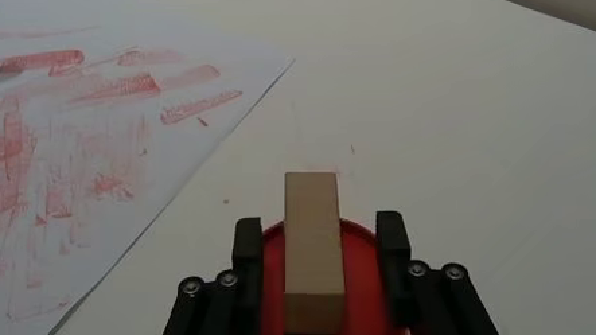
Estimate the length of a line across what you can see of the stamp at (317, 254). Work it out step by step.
Physical size ~ 1.6 cm
Edge pixels: (285, 254), (342, 254)
Apparent size = 342 - 285 = 57 px
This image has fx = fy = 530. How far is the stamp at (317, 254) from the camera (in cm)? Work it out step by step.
Depth = focal length * physical size / apparent size = 530 * 1.6 / 57 = 14.9 cm
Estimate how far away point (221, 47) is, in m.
0.310
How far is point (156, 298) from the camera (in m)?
0.203
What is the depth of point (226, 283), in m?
0.144
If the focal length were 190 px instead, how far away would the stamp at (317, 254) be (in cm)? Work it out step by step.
Depth = focal length * physical size / apparent size = 190 * 1.6 / 57 = 5.3 cm
